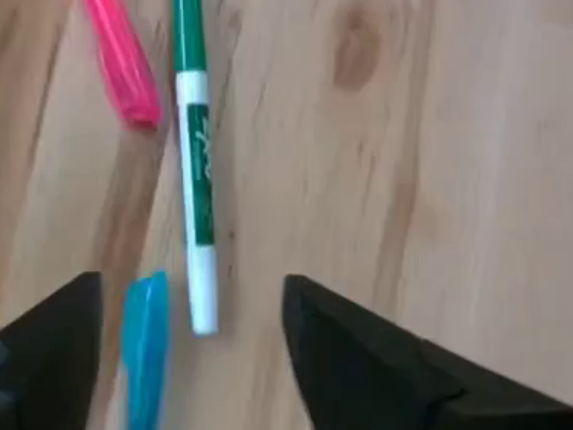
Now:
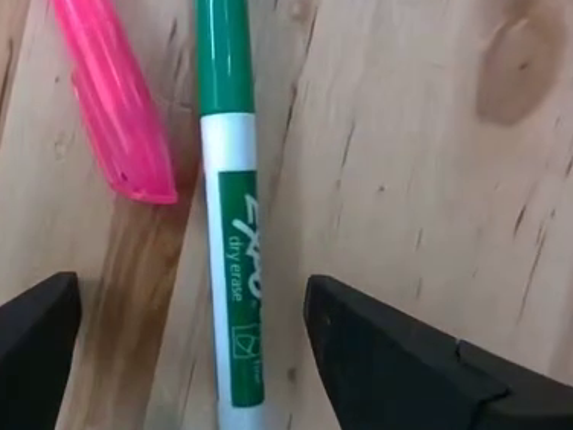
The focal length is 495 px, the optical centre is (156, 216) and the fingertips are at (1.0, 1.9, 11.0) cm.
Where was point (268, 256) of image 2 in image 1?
[215, 164]
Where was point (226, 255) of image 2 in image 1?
[191, 152]
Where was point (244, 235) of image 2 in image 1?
[202, 141]
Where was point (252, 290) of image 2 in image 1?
[206, 174]
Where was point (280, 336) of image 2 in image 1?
[223, 211]
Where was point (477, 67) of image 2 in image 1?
[334, 57]
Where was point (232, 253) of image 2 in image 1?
[195, 152]
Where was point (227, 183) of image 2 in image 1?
[192, 111]
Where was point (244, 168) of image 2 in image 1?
[201, 102]
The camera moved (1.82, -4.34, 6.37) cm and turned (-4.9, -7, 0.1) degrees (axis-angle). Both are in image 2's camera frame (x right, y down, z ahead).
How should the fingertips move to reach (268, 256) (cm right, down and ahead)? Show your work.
In image 1: (215, 164)
Lens distortion: small
Without the rotation = (215, 164) rotated by (4.9, 7, -0.1) degrees = (279, 119)
Shift in y = 119 − 256 = -137 px
Pixels from centre = 119 − 216 = -97 px
Depth = (focal length × move down − pixels from centre × move ahead) ÷ shift = (495 × (-4.34) − (-97) × 6.37) ÷ (-137) = (-2148.3 − (-617.89)) ÷ (-137) = -1530.41 ÷ (-137) = 11.2 cm
Right of the camera = (x − centre x) × depth ÷ focal length = (268 − 156) × 11.2 ÷ 495 = 2.5 cm
Down from the camera = (y − centre y) × depth ÷ focal length = (256 − 216) × 11.2 ÷ 495 = 0.9 cm
From the fingertips = (right, down, depth) − fingertips = (2.5, 0.9, 11.2) − (1.0, 1.9, 11.0) = (1.5, -1.0, 0.2) cm
Between the fingers? maybe
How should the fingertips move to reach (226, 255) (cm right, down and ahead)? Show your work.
In image 1: (191, 152)
Lens distortion: small
Without the rotation = (191, 152) rotated by (4.9, 7, -0.1) degrees = (254, 107)
Shift in y = 107 − 255 = -148 px
Pixels from centre = 107 − 216 = -109 px
Depth = (focal length × move down − pixels from centre × move ahead) ÷ shift = (495 × (-4.34) − (-109) × 6.37) ÷ (-148) = (-2148.3 − (-694.33)) ÷ (-148) = -1453.97 ÷ (-148) = 9.8 cm
Right of the camera = (x − centre x) × depth ÷ focal length = (226 − 156) × 9.8 ÷ 495 = 1.4 cm
Down from the camera = (y − centre y) × depth ÷ focal length = (255 − 216) × 9.8 ÷ 495 = 0.8 cm
From the fingertips = (right, down, depth) − fingertips = (1.4, 0.8, 9.8) − (1.0, 1.9, 11.0) = (0.4, -1.1, -1.2) cm
Between the fingers? maybe
